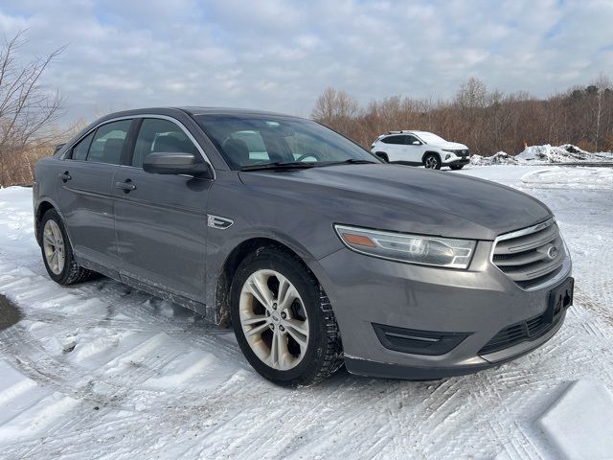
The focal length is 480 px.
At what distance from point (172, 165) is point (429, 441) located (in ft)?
6.79

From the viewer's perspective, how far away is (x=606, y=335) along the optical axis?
10.8 ft

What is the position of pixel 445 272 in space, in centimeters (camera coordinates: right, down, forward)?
(64, 19, 221)

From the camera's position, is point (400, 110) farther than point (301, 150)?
Yes

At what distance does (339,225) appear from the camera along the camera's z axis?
2.40 m

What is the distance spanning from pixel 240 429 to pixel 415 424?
0.85 metres

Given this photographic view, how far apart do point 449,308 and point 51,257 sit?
4178mm

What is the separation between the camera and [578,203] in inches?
351

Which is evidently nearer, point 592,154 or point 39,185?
point 39,185

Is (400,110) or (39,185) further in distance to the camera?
(400,110)

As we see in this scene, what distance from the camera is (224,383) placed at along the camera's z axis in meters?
2.80

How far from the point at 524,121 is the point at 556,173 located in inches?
946

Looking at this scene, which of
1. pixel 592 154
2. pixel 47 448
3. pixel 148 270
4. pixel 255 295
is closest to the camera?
pixel 47 448

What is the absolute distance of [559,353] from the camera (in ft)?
9.94

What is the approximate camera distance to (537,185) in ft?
39.6

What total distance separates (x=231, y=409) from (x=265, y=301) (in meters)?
0.59

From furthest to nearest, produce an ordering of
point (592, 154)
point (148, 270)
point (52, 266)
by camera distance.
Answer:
point (592, 154)
point (52, 266)
point (148, 270)

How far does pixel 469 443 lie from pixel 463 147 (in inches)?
747

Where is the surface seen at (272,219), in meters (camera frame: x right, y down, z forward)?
(-0.18, -0.05, 2.62)

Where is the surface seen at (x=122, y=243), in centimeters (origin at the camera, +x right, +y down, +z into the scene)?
(-140, 11, 369)

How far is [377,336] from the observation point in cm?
234

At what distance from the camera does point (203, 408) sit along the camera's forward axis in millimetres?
2553

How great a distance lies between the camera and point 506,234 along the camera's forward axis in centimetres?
236
